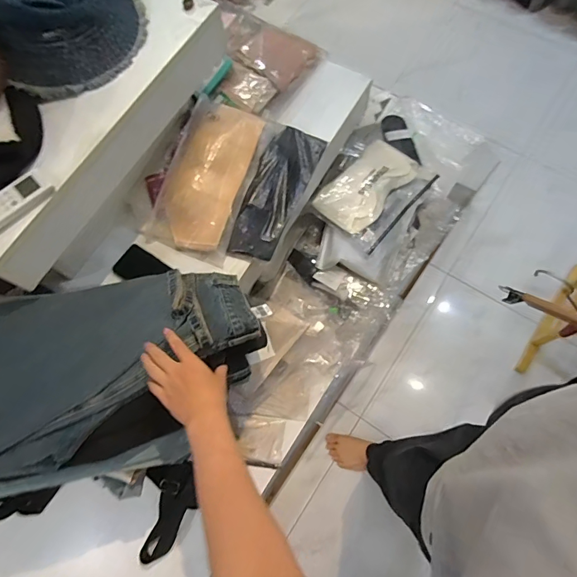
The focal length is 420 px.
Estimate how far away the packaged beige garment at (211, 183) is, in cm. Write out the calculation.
Endpoints: (239, 109), (178, 250)
Actual size ≈ 34.7 cm
Size in pixels = √((239 - 178)² + (250 - 109)²) = 154 px
Depth = focal length × actual size / size in pixels = 420 × 34.7 / 154 = 94.6 cm
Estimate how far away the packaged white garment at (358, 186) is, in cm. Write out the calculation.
Endpoints: (398, 150), (332, 223)
Actual size ≈ 26.5 cm
Size in pixels = √((398 - 332)² + (223 - 150)²) = 98 px
Depth = focal length × actual size / size in pixels = 420 × 26.5 / 98 = 113.6 cm
